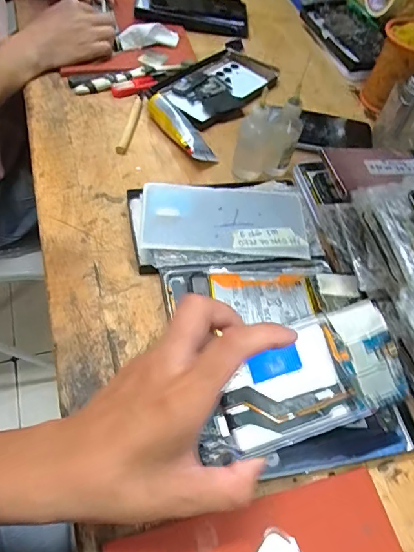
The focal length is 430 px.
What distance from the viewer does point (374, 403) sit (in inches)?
11.53

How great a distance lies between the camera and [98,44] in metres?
0.564

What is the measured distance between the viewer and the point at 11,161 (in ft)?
2.099

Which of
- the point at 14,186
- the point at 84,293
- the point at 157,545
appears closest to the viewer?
the point at 157,545

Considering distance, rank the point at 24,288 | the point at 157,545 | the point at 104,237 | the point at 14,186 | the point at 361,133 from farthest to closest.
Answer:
the point at 24,288
the point at 14,186
the point at 361,133
the point at 104,237
the point at 157,545

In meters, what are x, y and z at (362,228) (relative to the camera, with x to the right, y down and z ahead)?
(0.141, -0.044, 0.392)

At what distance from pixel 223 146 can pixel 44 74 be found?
10.04 inches

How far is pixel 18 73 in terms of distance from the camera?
1.727ft

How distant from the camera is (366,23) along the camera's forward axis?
664 mm

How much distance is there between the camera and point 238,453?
0.267 meters

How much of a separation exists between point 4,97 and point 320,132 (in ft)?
1.317

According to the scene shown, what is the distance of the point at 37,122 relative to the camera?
1.687 ft

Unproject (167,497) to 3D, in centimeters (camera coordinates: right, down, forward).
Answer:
(-2.2, 12.1, 23.4)

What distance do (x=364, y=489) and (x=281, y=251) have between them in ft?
0.703

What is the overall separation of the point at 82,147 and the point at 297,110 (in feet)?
0.815

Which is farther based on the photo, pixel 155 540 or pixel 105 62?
pixel 105 62

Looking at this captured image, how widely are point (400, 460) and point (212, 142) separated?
0.399 m

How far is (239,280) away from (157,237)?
0.294 feet

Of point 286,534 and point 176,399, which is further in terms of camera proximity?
point 286,534

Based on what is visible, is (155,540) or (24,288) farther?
(24,288)

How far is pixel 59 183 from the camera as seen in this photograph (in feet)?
1.521

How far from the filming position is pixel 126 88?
22.11 inches

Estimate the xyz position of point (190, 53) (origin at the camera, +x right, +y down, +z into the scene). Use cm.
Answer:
(-2.5, -32.3, 62.6)
